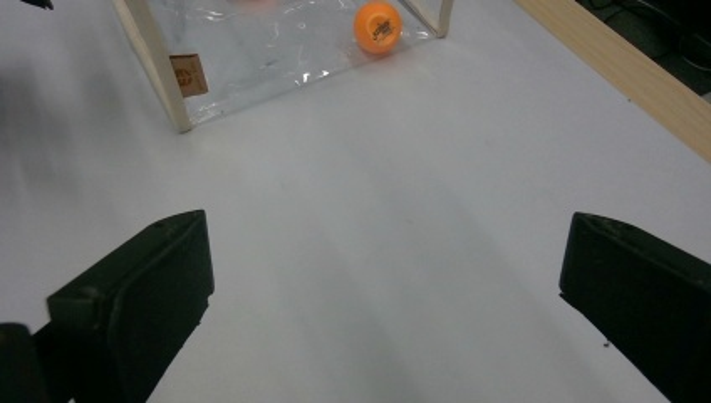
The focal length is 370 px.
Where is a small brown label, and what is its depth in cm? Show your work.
Location: (188, 76)
Endpoints: (183, 55), (196, 95)
Size in the image = √((196 − 183)² + (95 − 55)²) = 42 px
True size ≈ 2.8 cm
Depth = focal length × true size / size in the image = 370 × 2.8 / 42 = 24.7 cm
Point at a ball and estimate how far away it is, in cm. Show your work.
Location: (378, 27)
Endpoints: (352, 28), (401, 28)
Size in the image = 401 − 352 = 49 px
True size ≈ 4.0 cm
Depth = focal length × true size / size in the image = 370 × 4.0 / 49 = 30.2 cm
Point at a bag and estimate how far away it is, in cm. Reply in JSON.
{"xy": [252, 57], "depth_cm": 31.1}
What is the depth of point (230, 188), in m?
0.252
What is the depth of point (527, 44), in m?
0.341
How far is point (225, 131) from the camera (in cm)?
27.4
